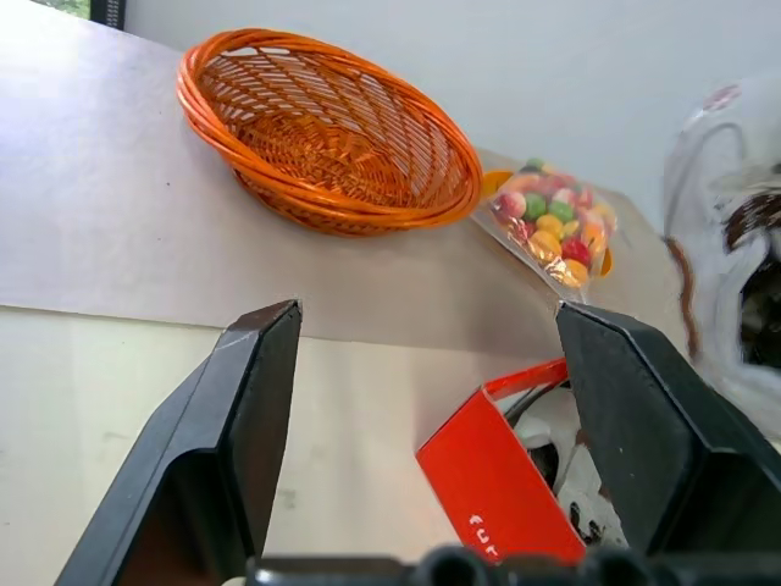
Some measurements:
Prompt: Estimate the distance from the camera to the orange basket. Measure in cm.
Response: 42.3 cm

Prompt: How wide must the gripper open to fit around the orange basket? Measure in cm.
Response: 22.1 cm

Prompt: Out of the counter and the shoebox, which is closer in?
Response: The shoebox

